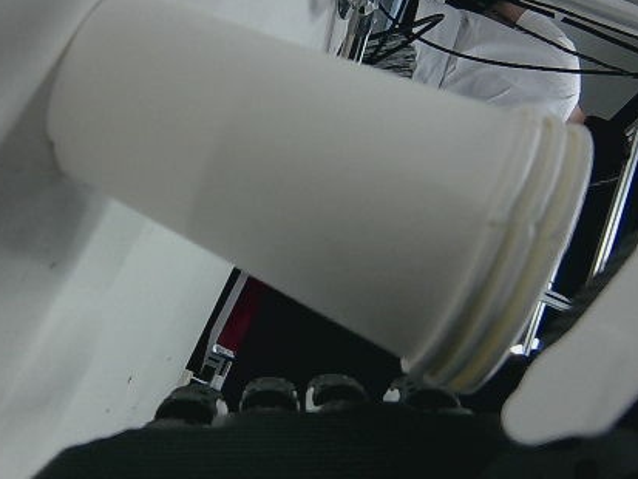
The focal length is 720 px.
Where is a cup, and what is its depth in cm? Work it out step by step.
Position in the image: (289, 192)
Opposite edges: (58, 76), (551, 273)
Span in pixels = sqrt((551 - 58)**2 + (273 - 76)**2) = 531 px
Actual span ~ 12.3 cm
Depth = focal length * actual span / span in pixels = 720 * 12.3 / 531 = 16.7 cm
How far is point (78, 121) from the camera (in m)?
0.178
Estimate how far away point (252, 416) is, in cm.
10.3
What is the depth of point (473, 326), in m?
0.151
